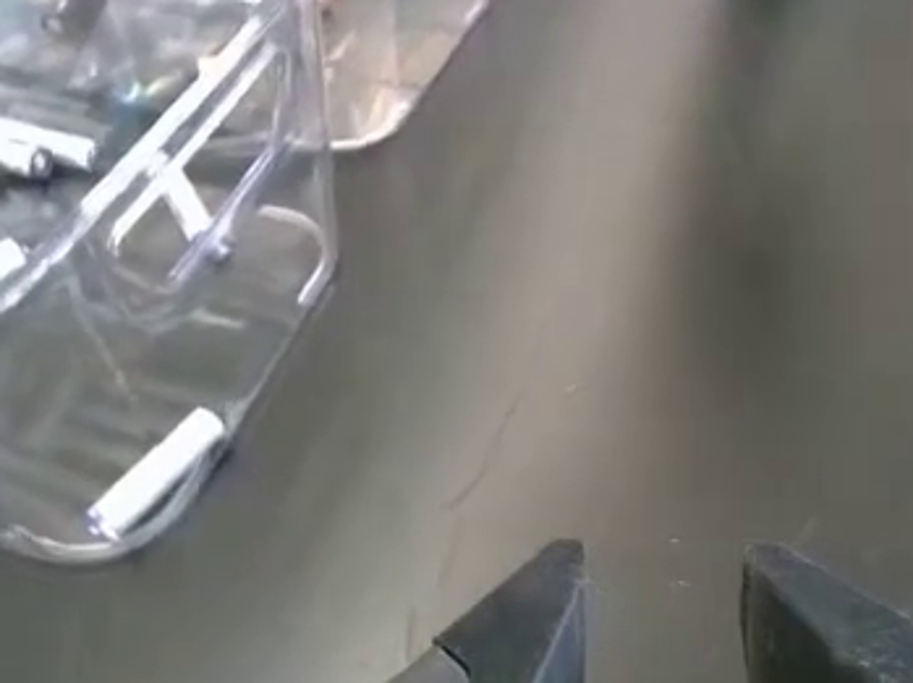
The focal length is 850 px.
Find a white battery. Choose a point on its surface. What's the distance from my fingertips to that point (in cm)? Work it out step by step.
Where the fingertips would meet: pixel (661, 584), depth ≈ 11.0 cm
White battery: pixel (176, 454), depth ≈ 24.7 cm
Ahead = object depth - fingertip depth = 24.7 - 11.0 = 13.7 cm
Right of the fingertips ≈ -12.9 cm
Down from the fingertips ≈ -1.4 cm
Total distance = √(ahead² + right² + down²) = √(13.7² + (-12.9)² + (-1.4)²) = 18.9 cm
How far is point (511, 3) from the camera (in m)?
0.41
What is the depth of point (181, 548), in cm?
24.1
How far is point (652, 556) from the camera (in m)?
0.25
